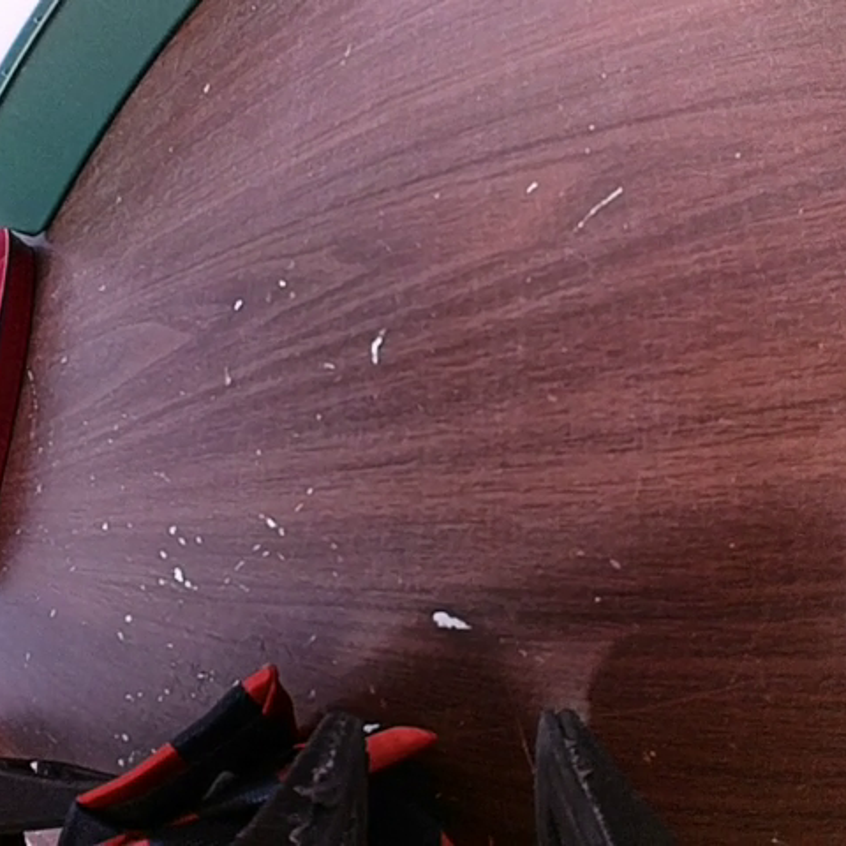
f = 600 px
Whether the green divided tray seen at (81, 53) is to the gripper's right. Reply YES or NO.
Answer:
NO
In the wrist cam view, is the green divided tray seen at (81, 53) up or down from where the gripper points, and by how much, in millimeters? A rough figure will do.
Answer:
In the wrist view, the vertical jog that puts the tool tip in line with the green divided tray seen at (81, 53) is 187 mm up.
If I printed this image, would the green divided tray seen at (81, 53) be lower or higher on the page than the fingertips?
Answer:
In the image, the green divided tray seen at (81, 53) appears higher than the fingertips.
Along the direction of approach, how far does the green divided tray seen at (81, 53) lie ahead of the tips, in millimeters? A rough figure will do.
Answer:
The forward distance from the fingertips along the tool axis to the green divided tray seen at (81, 53) is 285 mm.
